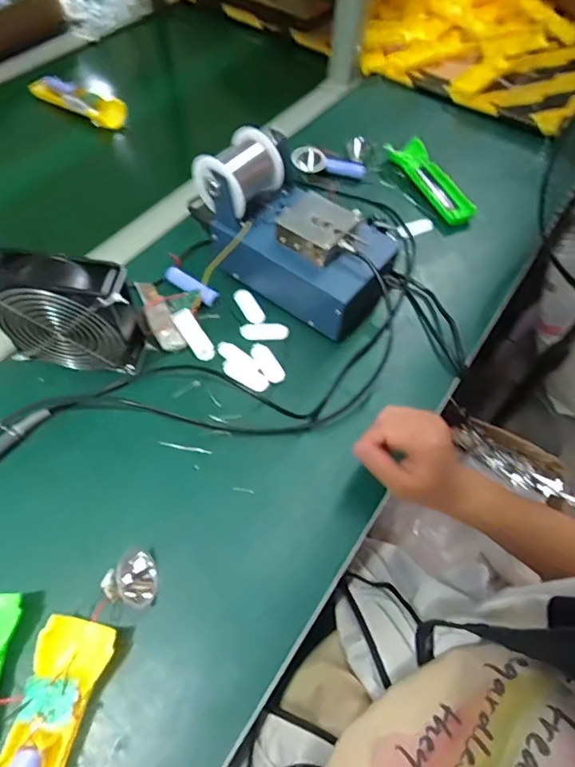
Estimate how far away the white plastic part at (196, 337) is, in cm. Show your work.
Endpoints: (178, 311), (210, 360)
True size ≈ 6.4 cm
Apparent size = √((210 - 178)² + (360 - 311)²) = 59 px
Focal length ≈ 470 px
Depth = focal length · true size / apparent size = 470 · 6.4 / 59 = 51.0 cm
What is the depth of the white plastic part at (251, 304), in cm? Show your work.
Endpoints: (238, 289), (260, 323)
True size ≈ 4.7 cm
Apparent size = √((260 - 238)² + (323 - 289)²) = 40 px
Depth = focal length · true size / apparent size = 470 · 4.7 / 40 = 55.2 cm
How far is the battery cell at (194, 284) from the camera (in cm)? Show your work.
Endpoints: (166, 271), (215, 302)
True size ≈ 6.7 cm
Apparent size = √((215 - 166)² + (302 - 271)²) = 58 px
Depth = focal length · true size / apparent size = 470 · 6.7 / 58 = 54.3 cm
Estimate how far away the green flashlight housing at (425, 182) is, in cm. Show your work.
Endpoints: (389, 145), (459, 226)
True size ≈ 15.5 cm
Apparent size = √((459 - 389)² + (226 - 145)²) = 107 px
Depth = focal length · true size / apparent size = 470 · 15.5 / 107 = 68.1 cm
